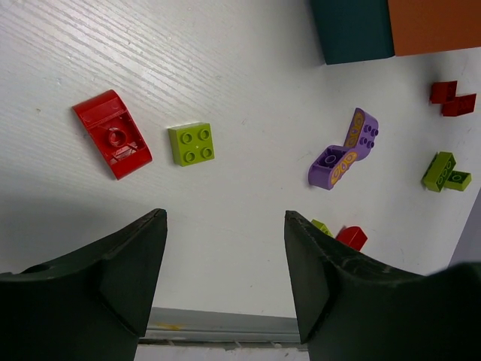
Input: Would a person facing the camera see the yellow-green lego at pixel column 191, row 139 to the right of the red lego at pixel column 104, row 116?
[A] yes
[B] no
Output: B
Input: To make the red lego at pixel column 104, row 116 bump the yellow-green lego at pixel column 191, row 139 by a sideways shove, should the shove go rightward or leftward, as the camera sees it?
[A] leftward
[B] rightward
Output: B
